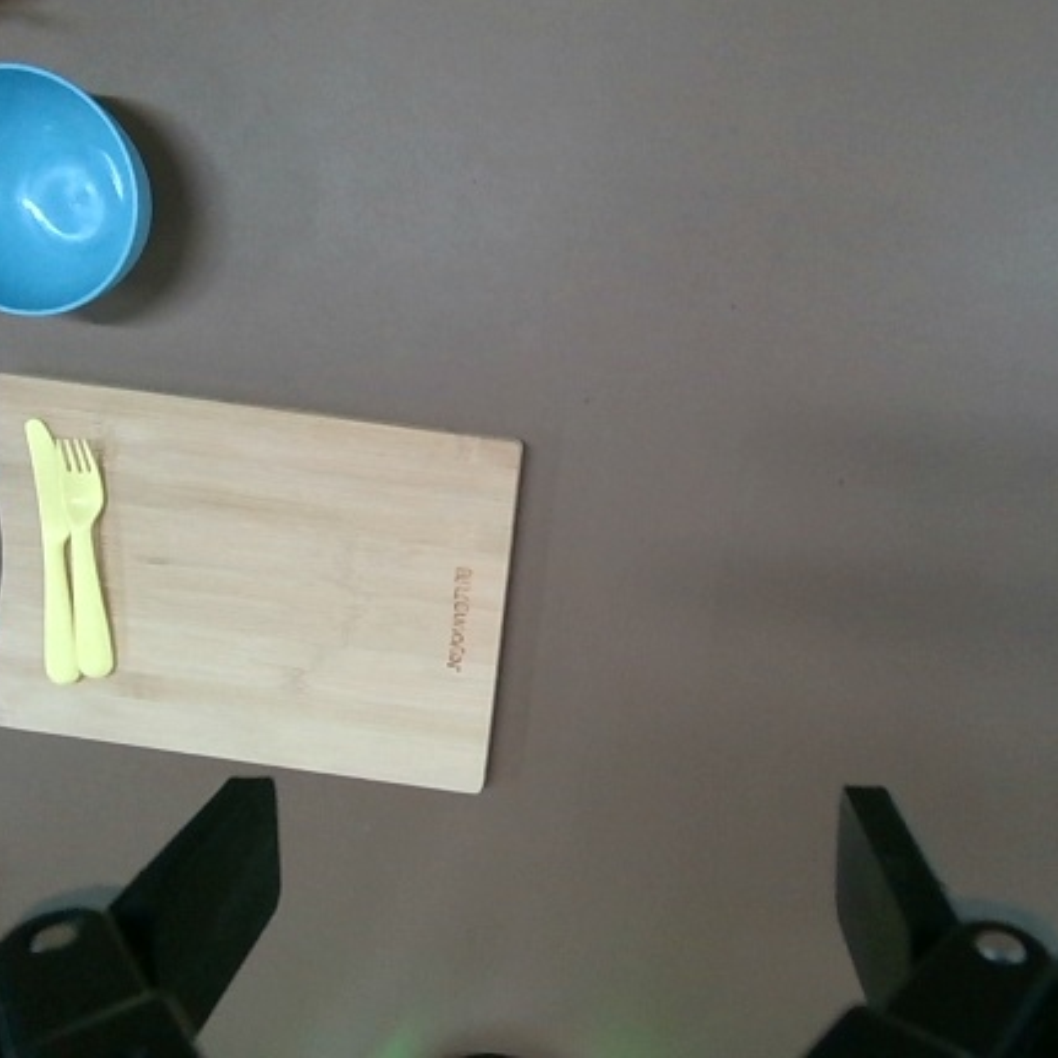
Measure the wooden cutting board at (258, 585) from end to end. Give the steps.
Real size ≈ 32.5 cm
Opposite edges: (3, 552), (502, 618)
Apparent size = √((502 − 3)² + (618 − 552)²) = 503 px
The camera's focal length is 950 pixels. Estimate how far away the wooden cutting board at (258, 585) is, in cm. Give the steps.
Depth = focal length × real size / apparent size = 950 × 32.5 / 503 = 61.4 cm
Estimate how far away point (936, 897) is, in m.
0.117
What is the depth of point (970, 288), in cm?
57.5
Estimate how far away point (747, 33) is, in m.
0.549
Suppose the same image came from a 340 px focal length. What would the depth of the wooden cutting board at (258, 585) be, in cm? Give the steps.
Depth = focal length × real size / apparent size = 340 × 32.5 / 503 = 22.0 cm
